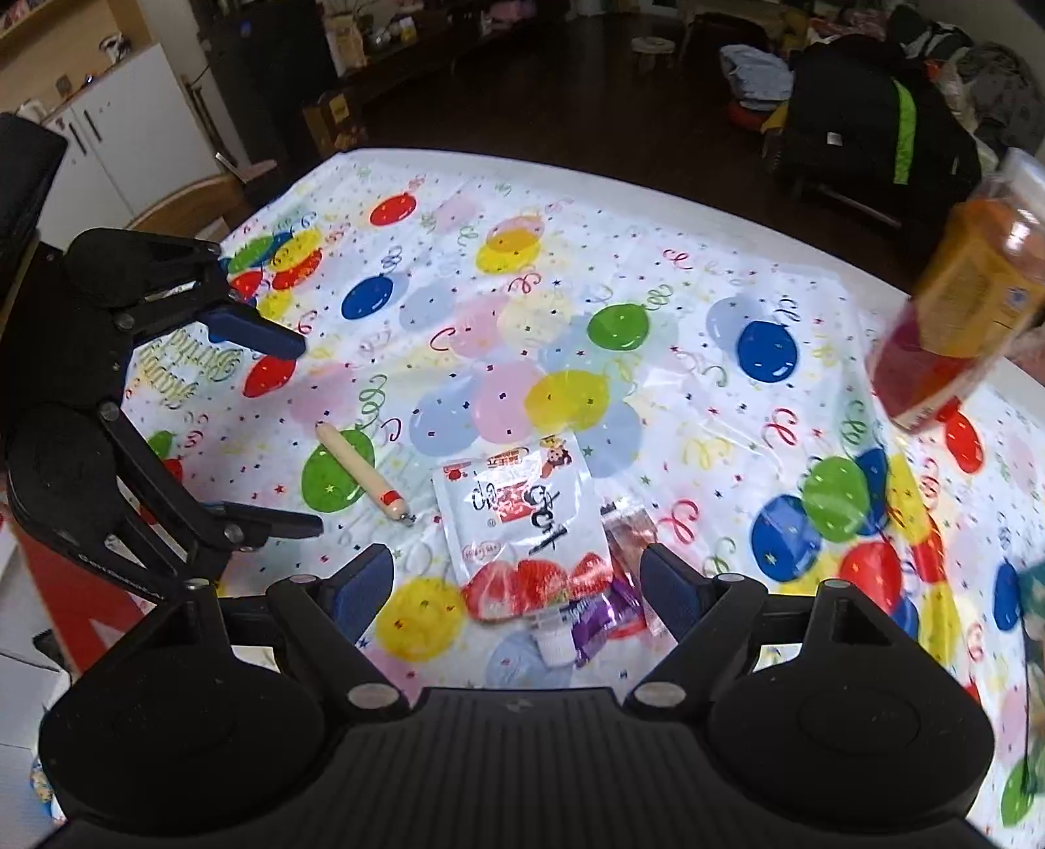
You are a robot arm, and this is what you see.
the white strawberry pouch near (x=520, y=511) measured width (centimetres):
6.8
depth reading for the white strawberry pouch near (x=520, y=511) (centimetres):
21.3
